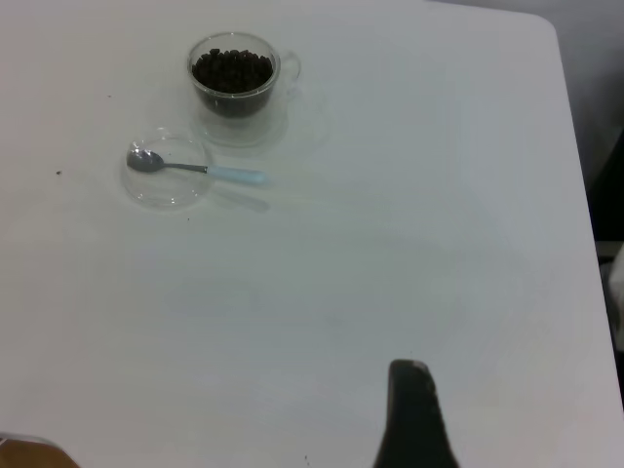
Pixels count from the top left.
Compared with pixel (372, 81), is pixel (61, 277) closer to the camera? Yes.
Is pixel (124, 404) or is pixel (561, 265) the farther one from the camera? Pixel (561, 265).
How far are pixel (425, 161) and pixel (124, 404) from each other? Approx. 35.7 cm.
How far into the scene is pixel (370, 135), counting from the camera? Approx. 60.9 cm.
what is distance of pixel (425, 161) to the camera Approx. 59.4 cm.
